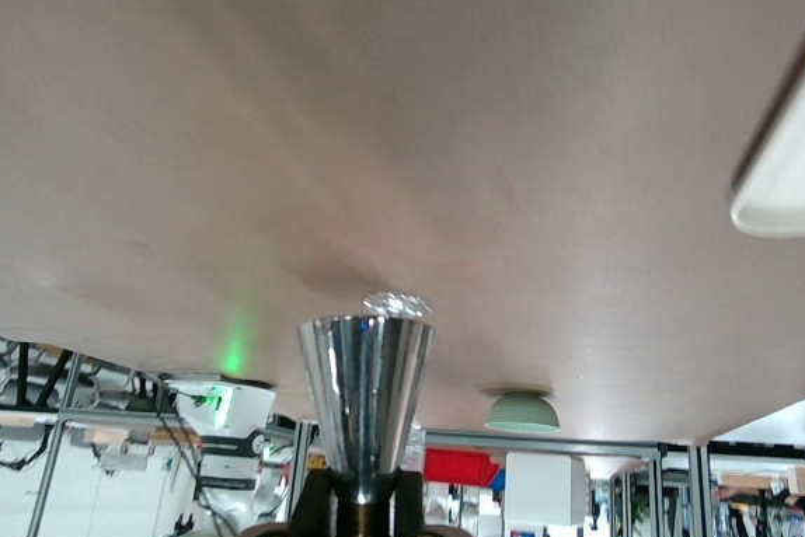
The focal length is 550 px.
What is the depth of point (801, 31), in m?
0.196
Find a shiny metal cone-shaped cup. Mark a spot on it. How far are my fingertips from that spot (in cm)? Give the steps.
Where the fingertips would meet: at (363, 522), depth ≈ 16.4 cm
Shiny metal cone-shaped cup: at (362, 359), depth ≈ 14.1 cm
Forward = object depth − fingertip depth = 14.1 − 16.4 = -2.3 cm
Right of the fingertips ≈ 0.1 cm
Down from the fingertips ≈ -5.1 cm
Straight-line distance = √(forward² + right² + down²) = √((-2.3)² + 0.1² + (-5.1)²) = 5.6 cm
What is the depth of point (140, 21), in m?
0.217
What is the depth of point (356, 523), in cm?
14.2
